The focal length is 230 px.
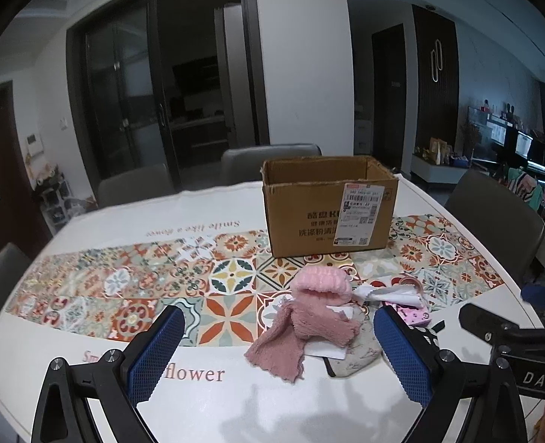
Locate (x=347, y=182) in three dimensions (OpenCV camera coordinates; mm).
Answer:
(119, -64, 351)

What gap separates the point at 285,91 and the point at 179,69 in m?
2.57

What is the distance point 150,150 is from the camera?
155.8cm

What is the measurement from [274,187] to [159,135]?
5.083 ft

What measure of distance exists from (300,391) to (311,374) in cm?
2.7

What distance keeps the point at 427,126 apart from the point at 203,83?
311.1 centimetres

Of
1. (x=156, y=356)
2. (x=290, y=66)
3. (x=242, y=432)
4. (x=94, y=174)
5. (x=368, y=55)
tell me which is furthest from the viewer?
(x=368, y=55)

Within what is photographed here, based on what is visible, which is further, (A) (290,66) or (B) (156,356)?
(A) (290,66)

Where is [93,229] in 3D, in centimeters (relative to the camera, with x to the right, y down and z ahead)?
(-63.7, 1.3, 64.3)

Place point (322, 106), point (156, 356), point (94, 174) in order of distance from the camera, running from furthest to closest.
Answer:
1. point (94, 174)
2. point (322, 106)
3. point (156, 356)

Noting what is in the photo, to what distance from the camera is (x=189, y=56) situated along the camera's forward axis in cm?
264.3

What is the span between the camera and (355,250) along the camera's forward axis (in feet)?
1.39

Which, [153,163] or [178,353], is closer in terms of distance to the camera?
[178,353]

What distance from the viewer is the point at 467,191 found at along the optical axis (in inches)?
20.22

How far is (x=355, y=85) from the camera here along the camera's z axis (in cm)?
326.5

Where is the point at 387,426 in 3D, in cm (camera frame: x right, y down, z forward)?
(13.0, 22.9, 15.8)

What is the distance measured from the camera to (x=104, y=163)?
5.077 feet

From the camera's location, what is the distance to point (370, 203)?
371 mm

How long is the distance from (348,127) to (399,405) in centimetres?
157.2

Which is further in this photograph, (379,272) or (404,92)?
(404,92)

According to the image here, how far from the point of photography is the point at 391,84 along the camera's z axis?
2.43 meters

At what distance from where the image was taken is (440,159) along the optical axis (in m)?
1.92

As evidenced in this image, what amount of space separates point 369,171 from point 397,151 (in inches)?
108.18
